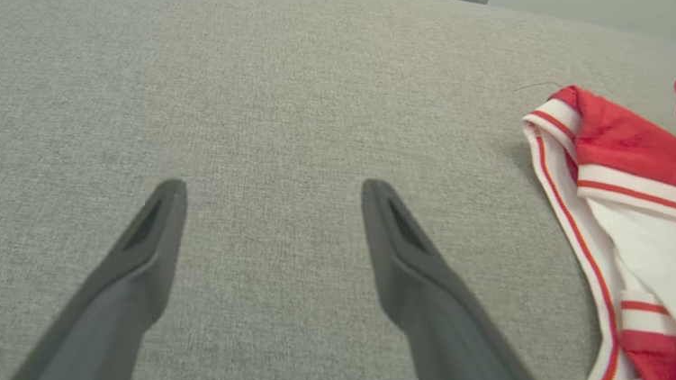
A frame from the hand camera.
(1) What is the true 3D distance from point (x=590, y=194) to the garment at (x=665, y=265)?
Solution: roughly 43 millimeters
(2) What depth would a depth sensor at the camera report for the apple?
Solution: not in frame
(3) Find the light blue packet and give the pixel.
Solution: not found
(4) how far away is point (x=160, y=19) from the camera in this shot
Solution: roughly 300 millimeters
